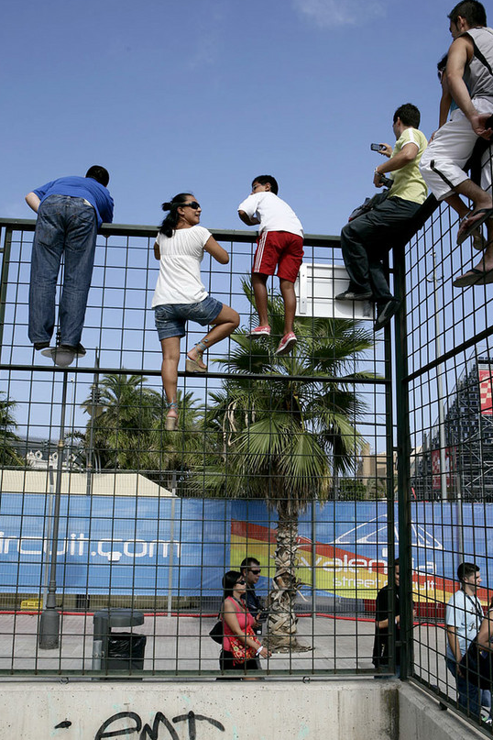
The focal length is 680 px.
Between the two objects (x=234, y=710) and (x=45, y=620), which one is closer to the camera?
(x=234, y=710)

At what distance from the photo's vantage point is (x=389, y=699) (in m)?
4.76

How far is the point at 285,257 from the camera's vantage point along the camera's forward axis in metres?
5.44

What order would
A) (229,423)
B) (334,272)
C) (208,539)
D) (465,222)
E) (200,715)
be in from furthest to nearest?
(208,539)
(229,423)
(334,272)
(200,715)
(465,222)

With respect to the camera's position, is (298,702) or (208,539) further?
(208,539)

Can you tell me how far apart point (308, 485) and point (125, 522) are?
4.06m

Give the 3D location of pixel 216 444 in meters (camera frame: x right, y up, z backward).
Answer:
(-0.36, -0.91, -8.27)

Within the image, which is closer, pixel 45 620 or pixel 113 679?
pixel 113 679

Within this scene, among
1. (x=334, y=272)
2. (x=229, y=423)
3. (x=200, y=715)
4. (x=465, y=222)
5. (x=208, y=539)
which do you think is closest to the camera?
(x=465, y=222)

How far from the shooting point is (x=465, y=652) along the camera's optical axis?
372 cm

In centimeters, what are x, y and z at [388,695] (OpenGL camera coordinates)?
(101, -230, -477)

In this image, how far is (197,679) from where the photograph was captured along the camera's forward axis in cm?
484

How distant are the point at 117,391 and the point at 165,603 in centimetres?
870

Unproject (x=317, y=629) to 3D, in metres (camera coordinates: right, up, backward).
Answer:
(1.38, -5.02, -13.07)

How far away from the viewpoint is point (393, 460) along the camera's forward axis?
17.3 ft

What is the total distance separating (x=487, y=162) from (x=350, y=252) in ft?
5.27

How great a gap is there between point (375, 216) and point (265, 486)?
6.58 m

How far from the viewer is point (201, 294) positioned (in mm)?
5258

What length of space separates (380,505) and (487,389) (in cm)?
598

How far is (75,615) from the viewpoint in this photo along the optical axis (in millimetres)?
14976

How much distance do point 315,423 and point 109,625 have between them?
331cm

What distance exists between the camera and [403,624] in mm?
4928

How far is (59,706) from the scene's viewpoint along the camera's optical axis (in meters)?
4.55
